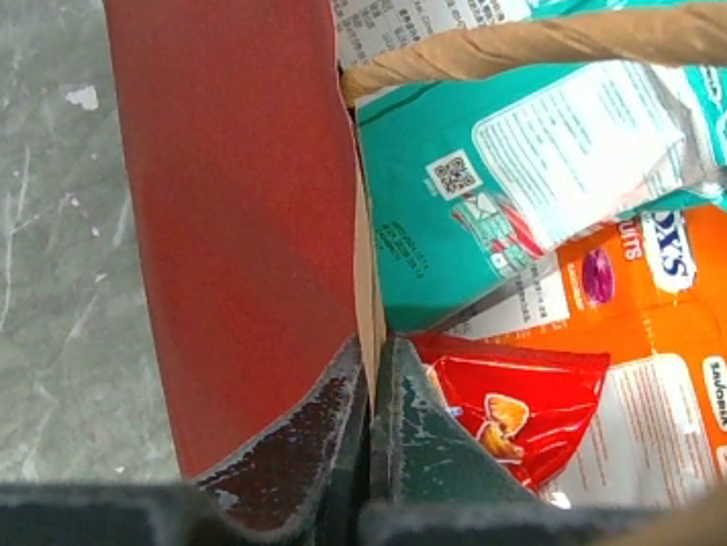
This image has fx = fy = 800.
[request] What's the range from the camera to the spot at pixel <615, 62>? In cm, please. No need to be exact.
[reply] Depth: 20 centimeters.
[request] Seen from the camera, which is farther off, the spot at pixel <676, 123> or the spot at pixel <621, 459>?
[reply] The more distant is the spot at pixel <621, 459>.
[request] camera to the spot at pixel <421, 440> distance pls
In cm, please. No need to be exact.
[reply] About 9 centimeters.
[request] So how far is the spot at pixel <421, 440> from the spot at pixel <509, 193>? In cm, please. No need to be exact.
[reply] Roughly 14 centimeters in a straight line.
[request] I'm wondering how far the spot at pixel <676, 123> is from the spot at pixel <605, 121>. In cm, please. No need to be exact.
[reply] Just about 2 centimeters.
